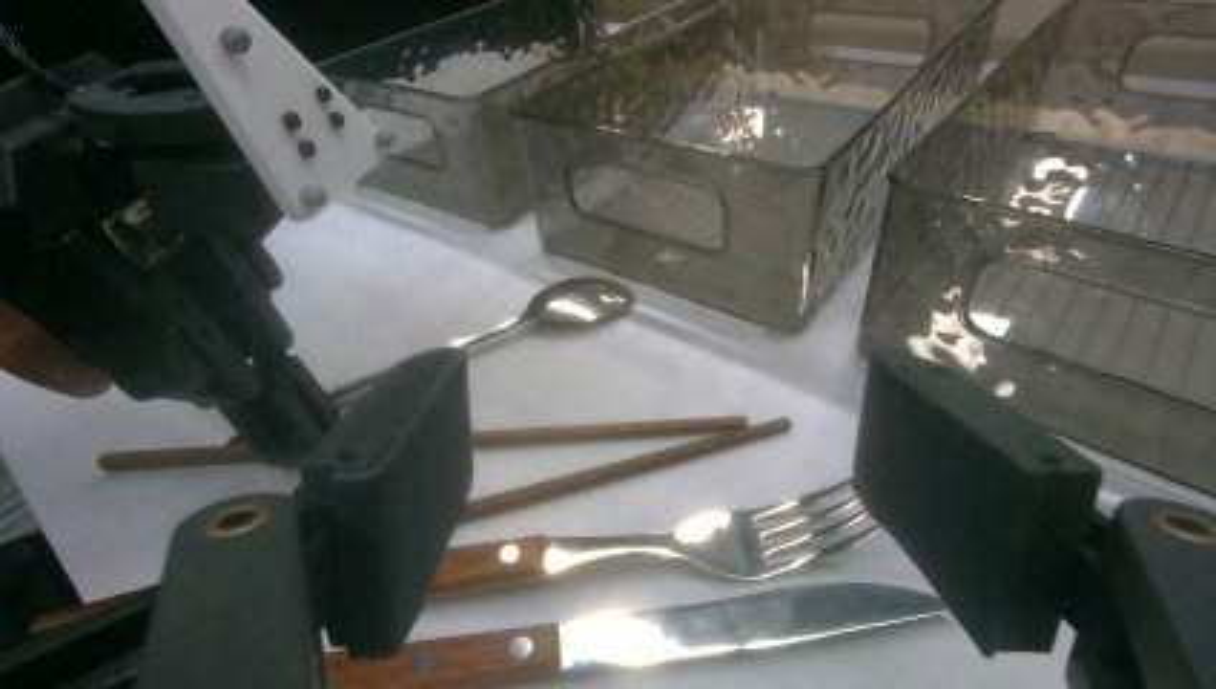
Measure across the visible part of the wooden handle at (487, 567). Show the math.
Actual span: about 1.3 cm
Opposite edges: (483, 542), (491, 588)
Apparent span = sqrt((491 - 483)^2 + (588 - 542)^2) = 47 px
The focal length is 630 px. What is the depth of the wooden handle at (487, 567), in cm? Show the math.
Distance = focal length * actual span / apparent span = 630 * 1.3 / 47 = 17.4 cm
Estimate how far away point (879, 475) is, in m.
0.097
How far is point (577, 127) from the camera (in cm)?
26.9
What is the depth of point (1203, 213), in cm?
30.6
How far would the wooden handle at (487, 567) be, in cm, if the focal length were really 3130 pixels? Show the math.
Distance = focal length * actual span / apparent span = 3130 * 1.3 / 47 = 86.6 cm
